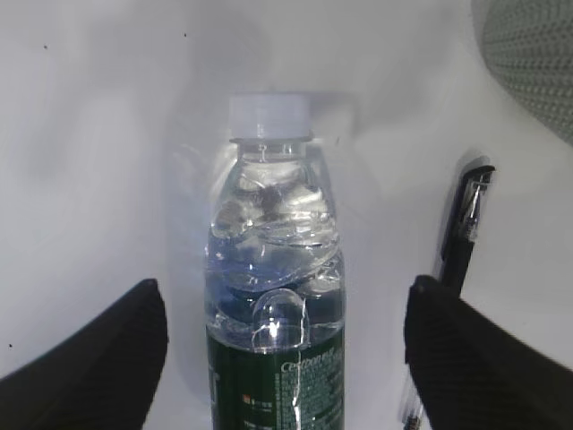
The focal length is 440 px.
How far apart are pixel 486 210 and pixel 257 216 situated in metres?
0.13

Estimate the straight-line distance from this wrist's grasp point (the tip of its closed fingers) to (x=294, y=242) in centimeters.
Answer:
4.6

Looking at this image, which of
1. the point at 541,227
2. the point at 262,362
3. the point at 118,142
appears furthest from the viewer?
the point at 541,227

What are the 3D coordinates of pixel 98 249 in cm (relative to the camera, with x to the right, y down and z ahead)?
(-8.9, 2.4, 20.8)

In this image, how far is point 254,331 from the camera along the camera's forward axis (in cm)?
16.6

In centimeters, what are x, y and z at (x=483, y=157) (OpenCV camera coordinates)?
(9.8, -2.0, 22.0)

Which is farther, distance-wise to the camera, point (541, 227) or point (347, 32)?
point (541, 227)

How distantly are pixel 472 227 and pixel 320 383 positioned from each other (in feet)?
0.35

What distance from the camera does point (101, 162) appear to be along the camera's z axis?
0.20 m

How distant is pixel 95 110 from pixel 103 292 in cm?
8.6

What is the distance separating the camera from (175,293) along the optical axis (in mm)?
216

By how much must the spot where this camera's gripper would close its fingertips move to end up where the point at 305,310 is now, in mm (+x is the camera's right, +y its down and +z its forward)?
(8, 17, 46)

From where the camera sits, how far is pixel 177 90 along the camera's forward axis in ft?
0.65

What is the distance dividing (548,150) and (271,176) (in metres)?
0.14

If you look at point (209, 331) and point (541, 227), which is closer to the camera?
point (209, 331)

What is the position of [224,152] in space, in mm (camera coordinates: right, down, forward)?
(-30, -21, 205)

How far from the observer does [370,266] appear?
0.740 feet

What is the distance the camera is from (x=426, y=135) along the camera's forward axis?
21.5 centimetres

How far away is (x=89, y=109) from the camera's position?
0.20 meters

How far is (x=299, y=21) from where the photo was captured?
0.20m

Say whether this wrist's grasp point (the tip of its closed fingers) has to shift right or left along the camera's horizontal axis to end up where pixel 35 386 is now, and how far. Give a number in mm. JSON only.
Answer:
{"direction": "left", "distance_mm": 39}

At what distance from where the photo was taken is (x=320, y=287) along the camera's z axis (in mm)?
171

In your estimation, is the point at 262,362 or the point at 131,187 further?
the point at 131,187

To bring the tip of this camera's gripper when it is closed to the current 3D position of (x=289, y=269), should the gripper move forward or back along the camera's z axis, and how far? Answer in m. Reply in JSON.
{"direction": "forward", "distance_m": 0.044}

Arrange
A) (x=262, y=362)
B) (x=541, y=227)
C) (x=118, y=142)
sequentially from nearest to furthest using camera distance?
(x=262, y=362) → (x=118, y=142) → (x=541, y=227)

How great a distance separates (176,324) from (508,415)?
0.18 meters

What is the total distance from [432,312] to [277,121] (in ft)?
0.30
